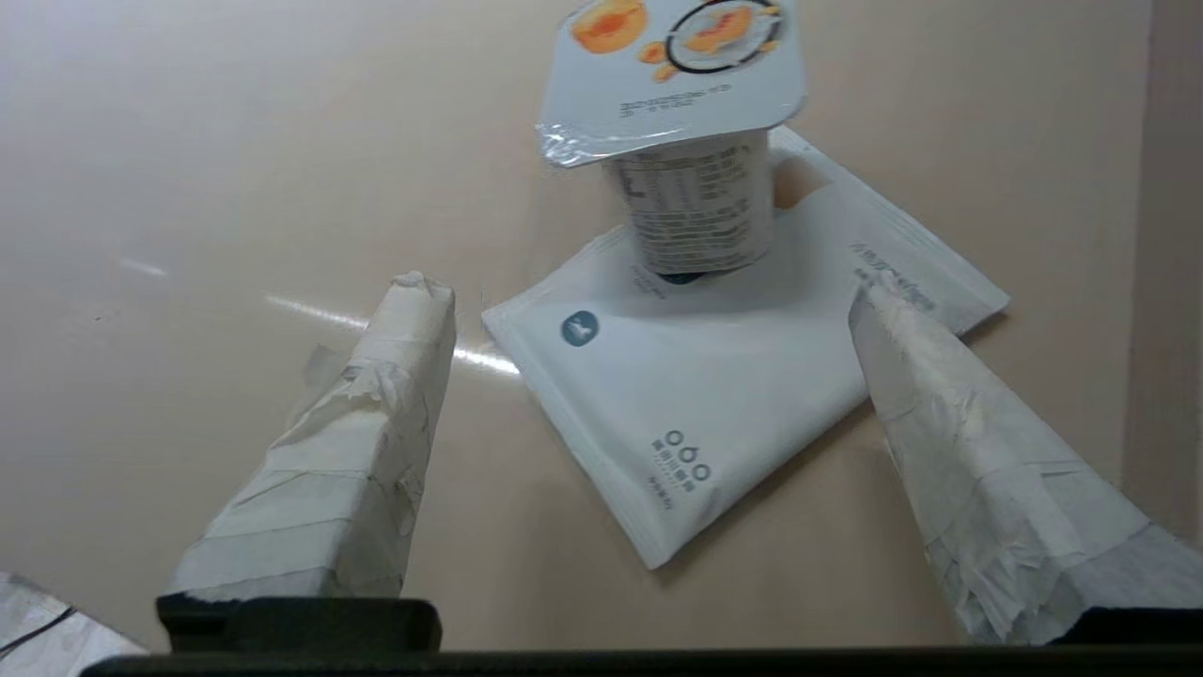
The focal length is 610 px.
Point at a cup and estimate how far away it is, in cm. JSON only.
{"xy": [690, 184], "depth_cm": 16.1}
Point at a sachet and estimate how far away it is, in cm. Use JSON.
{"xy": [715, 396], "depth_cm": 17.5}
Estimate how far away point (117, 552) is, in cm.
20.6
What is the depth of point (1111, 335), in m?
0.165
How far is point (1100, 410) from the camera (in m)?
0.157
